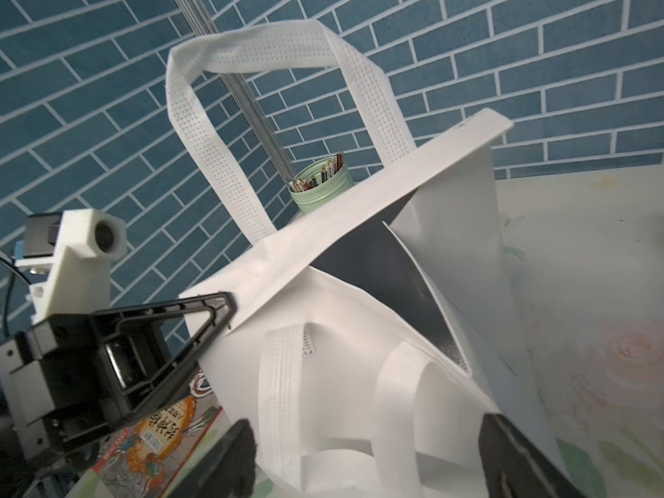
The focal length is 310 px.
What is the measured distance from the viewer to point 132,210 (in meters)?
0.634

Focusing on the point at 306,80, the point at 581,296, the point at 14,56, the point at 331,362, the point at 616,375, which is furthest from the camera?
the point at 306,80

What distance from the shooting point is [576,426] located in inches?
10.16

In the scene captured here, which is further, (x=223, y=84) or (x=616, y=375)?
(x=223, y=84)

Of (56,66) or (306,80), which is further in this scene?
(306,80)

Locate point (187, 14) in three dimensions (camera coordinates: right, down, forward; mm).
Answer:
(-306, -469, 701)

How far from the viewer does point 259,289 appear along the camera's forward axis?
7.99 inches

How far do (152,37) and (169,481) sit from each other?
28.92 inches

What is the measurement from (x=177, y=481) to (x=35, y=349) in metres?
0.328

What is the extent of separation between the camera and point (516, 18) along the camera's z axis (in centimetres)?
42.0

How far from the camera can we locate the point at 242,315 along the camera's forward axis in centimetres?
20.2

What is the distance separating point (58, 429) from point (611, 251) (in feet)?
1.769

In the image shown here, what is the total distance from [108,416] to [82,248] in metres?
0.097

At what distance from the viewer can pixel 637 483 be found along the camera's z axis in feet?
0.707

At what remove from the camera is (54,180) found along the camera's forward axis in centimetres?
55.3

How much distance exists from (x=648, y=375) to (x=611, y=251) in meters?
0.158

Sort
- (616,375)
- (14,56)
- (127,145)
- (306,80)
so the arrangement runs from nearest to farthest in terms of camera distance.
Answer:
(616,375), (14,56), (127,145), (306,80)

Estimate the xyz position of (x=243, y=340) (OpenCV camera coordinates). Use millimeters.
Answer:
(-55, 54, 200)

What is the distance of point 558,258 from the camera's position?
1.265 ft

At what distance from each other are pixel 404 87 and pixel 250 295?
0.523 m

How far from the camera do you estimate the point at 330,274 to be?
0.180 m

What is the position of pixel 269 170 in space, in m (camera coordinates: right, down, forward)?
(-0.169, -0.203, 0.879)

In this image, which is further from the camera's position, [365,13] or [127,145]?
[127,145]
